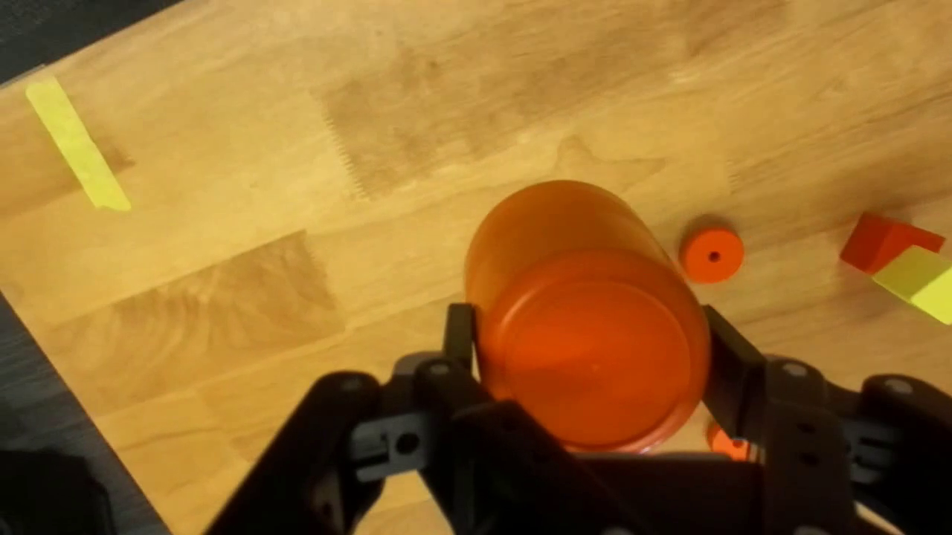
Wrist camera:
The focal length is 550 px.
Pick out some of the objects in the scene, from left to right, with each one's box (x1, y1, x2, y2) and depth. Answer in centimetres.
1. yellow tape strip: [25, 79, 131, 211]; 34.3 cm
2. red block: [840, 213, 945, 275]; 31.9 cm

